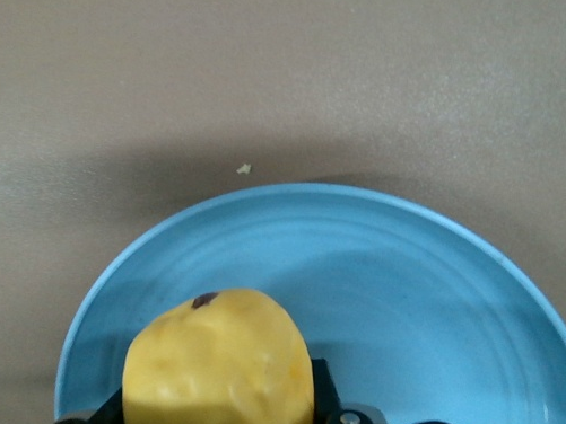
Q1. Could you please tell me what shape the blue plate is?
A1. Round, with a curved rim

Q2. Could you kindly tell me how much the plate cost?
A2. I can't tell its price from the photo

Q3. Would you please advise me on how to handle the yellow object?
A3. Hold it gently but firmly around its sides so that it doesn't slip.

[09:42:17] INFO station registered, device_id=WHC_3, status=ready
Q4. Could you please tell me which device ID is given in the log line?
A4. WHC_3

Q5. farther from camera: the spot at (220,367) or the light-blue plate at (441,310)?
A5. light-blue plate

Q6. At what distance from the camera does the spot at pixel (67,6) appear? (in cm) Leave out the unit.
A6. 16.8

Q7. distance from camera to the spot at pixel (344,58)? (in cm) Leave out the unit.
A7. 16.0

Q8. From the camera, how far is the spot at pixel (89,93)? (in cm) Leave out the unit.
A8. 17.2

